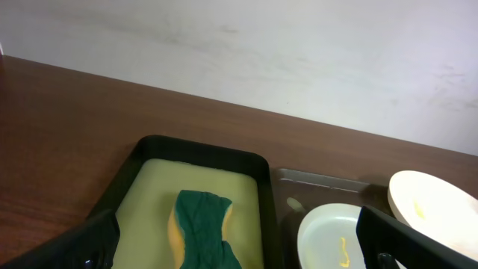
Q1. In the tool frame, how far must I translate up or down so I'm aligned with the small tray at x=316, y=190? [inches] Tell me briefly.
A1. Go 7.2 inches down.

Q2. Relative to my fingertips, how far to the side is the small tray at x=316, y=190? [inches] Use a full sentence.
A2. The side offset from the fingertips to the small tray at x=316, y=190 works out to 5.0 inches right.

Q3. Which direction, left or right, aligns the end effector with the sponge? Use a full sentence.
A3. Relative to my fingers, the sponge is on my left.

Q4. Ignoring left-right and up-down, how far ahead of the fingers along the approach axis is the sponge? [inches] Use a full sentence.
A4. The axial distance from the jaws to the sponge is 5.2 inches.

